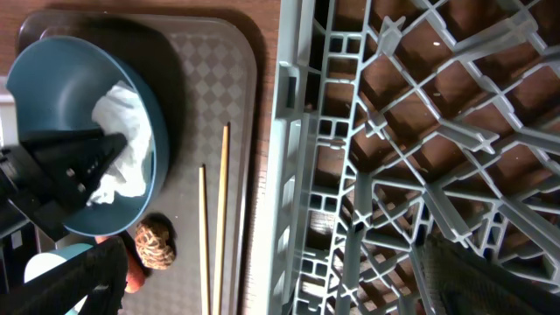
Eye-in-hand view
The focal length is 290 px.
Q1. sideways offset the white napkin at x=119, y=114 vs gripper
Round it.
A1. 17 cm left

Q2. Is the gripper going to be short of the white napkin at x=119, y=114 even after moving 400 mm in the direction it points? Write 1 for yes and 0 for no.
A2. 0

